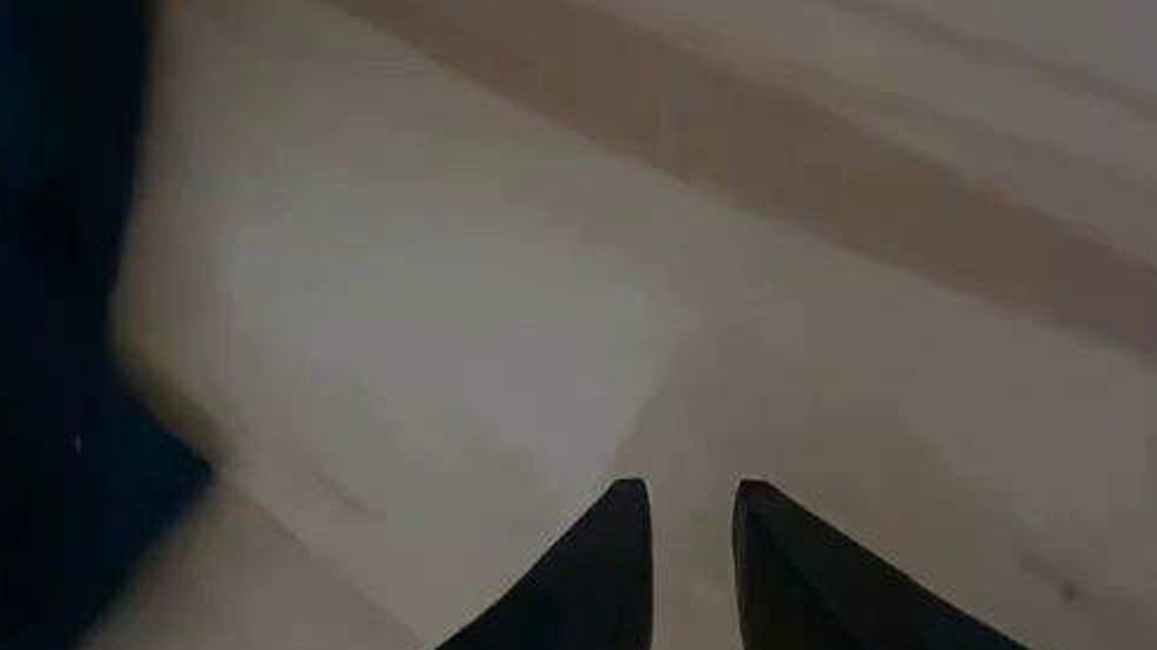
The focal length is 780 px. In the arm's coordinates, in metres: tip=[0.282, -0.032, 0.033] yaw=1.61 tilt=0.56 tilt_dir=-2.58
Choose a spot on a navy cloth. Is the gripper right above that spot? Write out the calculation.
Navy cloth: at (27, 478)
Spot straight below the gripper: (742, 493)
Offset right in the image ~ -0.178 m
Offset up in the image ~ 0.002 m
Image right, in the arm's axes = (cos(yaw), sin(yaw)) = (cos(1.61), sin(1.61)) = (-0.039, 0.999)
Image up, in the arm's axes = (-sin(yaw), cos(yaw)) = (-0.999, -0.039)
Move = offset right * image right + offset up * image up = -0.178 * (-0.039, 0.999) + 0.002 * (-0.999, -0.039) = (0.005, -0.178) m
Goal = tip + move = (0.282, -0.032) + (0.005, -0.178) = (0.287, -0.210) m
Distance to move = sqrt(0.005**2 + (-0.178)**2) = 0.178 m
Lined up (within 0.02 m)? 0.178 >= 0.02, so no
